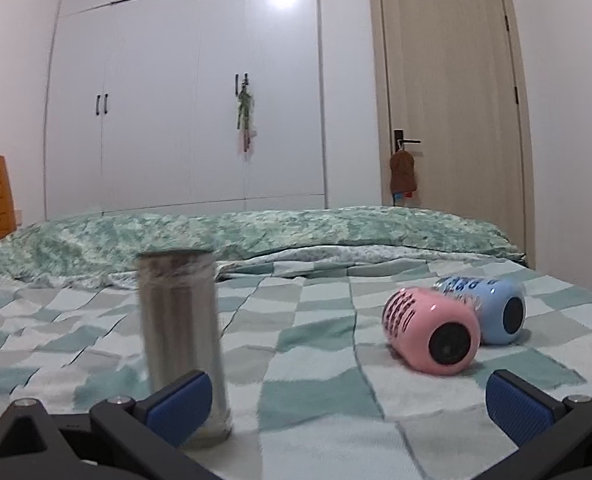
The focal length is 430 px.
Input: the point at (371, 242) or the point at (507, 48) nearer to camera
Answer in a sentence.
Output: The point at (371, 242) is nearer the lens.
Input: Tell me if the point at (124, 208) is beyond 5 m from the camera. (Y/N)
Output: N
Input: ok so the point at (229, 254) and the point at (48, 118), which one is further away from the camera in this shot
Answer in a sentence.
Output: The point at (48, 118) is farther.
Input: From where this photo was taken, how far away is the point at (591, 306)? Answer in a sentence.
Output: The depth is 0.50 m.
Input: Please give distance of the point at (124, 208) from the point at (229, 254). Tell me briefly.
Output: Just about 1.50 m.
Input: How far is the point at (254, 265) from me, looking through this camera? Tell me briefly.
Output: 1.06 m, roughly.
Input: Distance of the point at (591, 306) relative to the point at (48, 118)? Answer in a sentence.
Output: I'd say 2.84 m.
Input: Measure the point at (507, 48) to the point at (371, 242), straight line. Tell me briefly.
Output: About 1.96 m.
